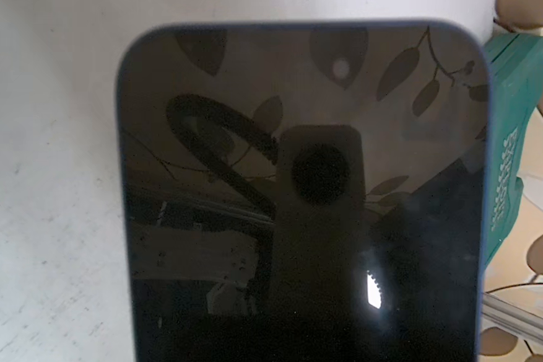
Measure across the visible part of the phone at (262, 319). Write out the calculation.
Physical size ≈ 7.1 cm
Opposite edges: (133, 319), (478, 319)
Size in pixels = 478 − 133 = 345 px
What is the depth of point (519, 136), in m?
0.458
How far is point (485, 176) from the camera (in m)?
0.079
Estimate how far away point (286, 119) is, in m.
0.078
